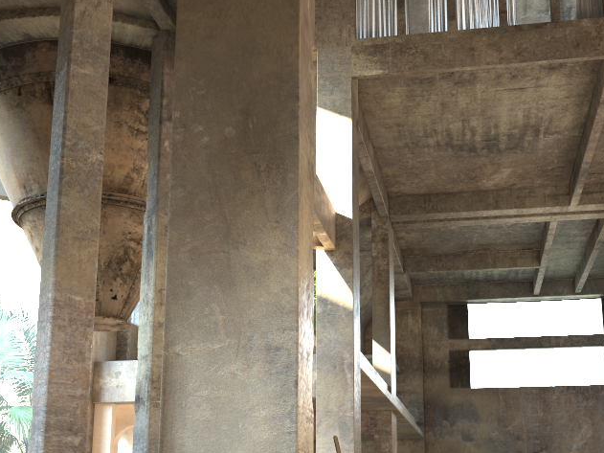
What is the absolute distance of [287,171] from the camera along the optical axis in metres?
6.92

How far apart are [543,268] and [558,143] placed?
8301 millimetres

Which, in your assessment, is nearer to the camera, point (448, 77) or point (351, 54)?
point (351, 54)

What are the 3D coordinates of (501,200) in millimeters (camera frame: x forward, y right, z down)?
(21153, 5019, -648)

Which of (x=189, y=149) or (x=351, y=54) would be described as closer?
(x=189, y=149)

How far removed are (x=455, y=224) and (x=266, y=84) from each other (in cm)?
1561

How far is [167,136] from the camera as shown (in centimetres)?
857

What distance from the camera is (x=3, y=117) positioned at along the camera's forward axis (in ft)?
31.5

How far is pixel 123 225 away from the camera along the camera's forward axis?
9.57 meters

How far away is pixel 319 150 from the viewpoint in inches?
572

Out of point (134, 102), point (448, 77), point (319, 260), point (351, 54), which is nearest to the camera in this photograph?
point (134, 102)

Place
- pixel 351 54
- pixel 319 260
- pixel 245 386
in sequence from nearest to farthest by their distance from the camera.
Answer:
pixel 245 386
pixel 319 260
pixel 351 54

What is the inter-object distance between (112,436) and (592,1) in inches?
438

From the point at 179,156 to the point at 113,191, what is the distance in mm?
2533

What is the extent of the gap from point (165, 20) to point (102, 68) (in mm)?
2051

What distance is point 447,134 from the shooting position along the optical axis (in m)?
18.3

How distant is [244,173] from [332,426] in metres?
7.02

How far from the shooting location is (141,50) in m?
9.36

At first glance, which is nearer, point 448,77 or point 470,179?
point 448,77

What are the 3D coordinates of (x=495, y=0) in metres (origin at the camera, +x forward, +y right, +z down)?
(15.08, 3.39, -3.92)

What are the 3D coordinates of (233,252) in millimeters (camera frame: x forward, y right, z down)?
(6795, -549, 213)

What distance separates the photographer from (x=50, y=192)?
6592 mm

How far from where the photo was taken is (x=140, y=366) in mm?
7966
